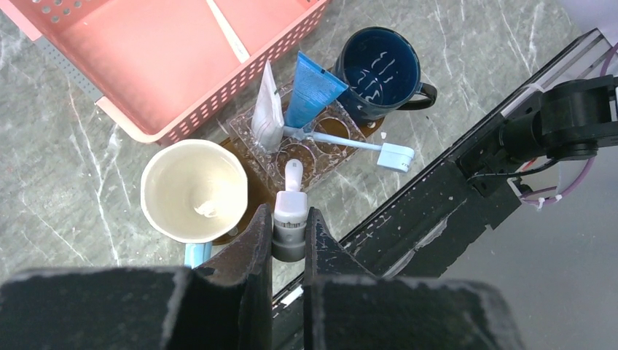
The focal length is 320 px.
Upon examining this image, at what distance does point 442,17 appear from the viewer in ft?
1.606

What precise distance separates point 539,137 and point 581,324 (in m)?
0.292

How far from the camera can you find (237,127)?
0.954ft

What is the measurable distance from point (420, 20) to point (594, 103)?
10.07 inches

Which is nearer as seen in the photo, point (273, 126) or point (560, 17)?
point (273, 126)

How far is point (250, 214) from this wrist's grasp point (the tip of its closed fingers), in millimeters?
230

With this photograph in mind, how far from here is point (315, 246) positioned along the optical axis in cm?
9.5

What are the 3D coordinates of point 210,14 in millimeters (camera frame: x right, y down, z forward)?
(-129, -213, 410)

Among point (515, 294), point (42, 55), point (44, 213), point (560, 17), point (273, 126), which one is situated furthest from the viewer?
point (560, 17)

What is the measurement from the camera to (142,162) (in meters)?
0.372

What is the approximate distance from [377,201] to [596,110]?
0.256 metres

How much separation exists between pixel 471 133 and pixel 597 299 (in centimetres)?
31.3

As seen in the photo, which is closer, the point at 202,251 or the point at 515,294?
the point at 202,251

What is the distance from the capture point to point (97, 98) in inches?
11.58

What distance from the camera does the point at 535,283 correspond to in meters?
0.451

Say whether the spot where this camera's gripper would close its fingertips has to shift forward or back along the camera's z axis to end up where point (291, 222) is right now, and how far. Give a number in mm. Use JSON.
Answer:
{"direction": "back", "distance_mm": 28}

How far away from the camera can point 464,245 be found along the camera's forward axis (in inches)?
17.13

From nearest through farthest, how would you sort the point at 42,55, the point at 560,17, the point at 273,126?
the point at 273,126 < the point at 42,55 < the point at 560,17

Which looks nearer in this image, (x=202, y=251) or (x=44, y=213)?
(x=202, y=251)

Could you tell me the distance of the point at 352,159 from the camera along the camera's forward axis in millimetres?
425

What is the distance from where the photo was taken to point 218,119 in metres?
0.398

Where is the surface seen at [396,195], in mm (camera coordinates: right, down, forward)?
(122, 25, 436)

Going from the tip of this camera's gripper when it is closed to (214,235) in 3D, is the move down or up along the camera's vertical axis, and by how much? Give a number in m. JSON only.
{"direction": "down", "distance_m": 0.028}

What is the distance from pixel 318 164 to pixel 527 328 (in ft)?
1.308

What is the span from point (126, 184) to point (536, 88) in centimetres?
61.7

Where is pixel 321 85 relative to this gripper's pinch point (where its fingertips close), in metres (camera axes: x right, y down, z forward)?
(0.017, -0.092, 0.107)

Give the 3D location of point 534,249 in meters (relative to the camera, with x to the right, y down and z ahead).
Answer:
(0.334, 0.107, 0.459)
